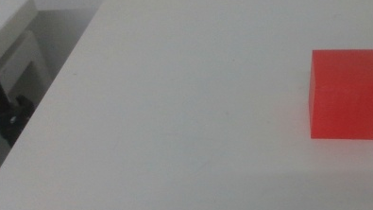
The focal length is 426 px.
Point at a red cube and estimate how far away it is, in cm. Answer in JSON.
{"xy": [347, 93], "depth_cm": 29.3}
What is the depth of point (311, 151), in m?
0.313
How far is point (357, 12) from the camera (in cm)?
48.7
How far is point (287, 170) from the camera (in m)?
0.300
